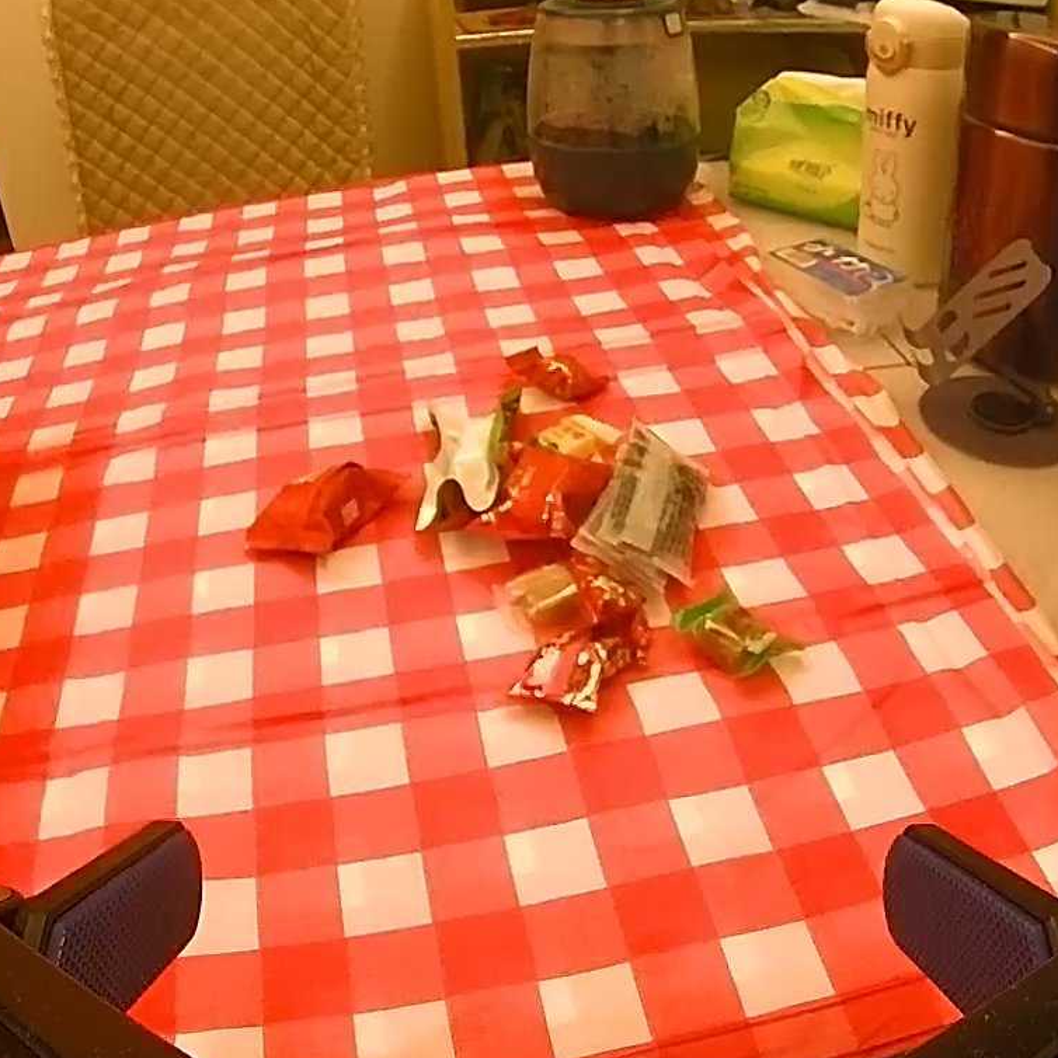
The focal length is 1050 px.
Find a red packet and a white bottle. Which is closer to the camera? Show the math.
Red packet: at (316, 512), depth ≈ 44.4 cm
White bottle: at (915, 44), depth ≈ 53.9 cm
Comparison: 44.4 < 53.9
Closer: red packet
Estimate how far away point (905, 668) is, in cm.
38.1
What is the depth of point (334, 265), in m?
0.694
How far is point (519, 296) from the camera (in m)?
0.639
